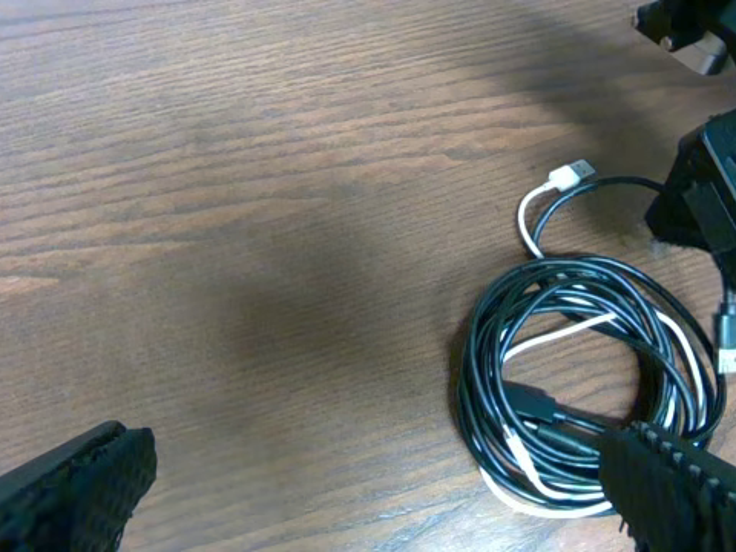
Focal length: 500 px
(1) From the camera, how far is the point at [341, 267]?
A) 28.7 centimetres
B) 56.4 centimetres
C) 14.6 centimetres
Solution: A) 28.7 centimetres
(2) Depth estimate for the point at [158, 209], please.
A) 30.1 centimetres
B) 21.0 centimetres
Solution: A) 30.1 centimetres
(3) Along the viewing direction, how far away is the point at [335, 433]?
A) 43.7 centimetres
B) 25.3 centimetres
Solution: B) 25.3 centimetres
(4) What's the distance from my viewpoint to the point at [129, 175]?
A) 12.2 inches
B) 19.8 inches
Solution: A) 12.2 inches
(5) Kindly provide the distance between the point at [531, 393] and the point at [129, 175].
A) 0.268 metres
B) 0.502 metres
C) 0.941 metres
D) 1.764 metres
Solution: A) 0.268 metres
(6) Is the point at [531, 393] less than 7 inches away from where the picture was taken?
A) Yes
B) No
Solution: B) No
